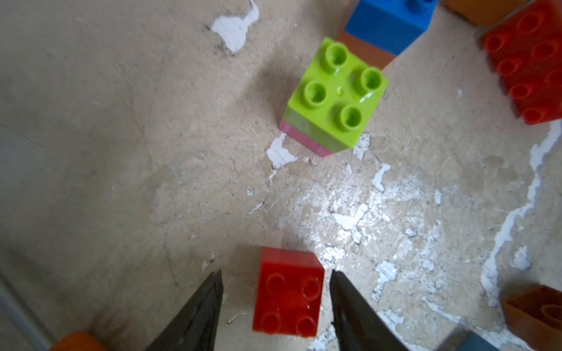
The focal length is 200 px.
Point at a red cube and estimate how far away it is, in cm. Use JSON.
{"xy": [291, 273], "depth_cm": 9.5}
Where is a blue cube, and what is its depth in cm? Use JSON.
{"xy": [387, 23], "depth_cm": 8.8}
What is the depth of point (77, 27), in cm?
10.8
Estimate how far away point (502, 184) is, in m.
0.127
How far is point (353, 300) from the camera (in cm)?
7.5
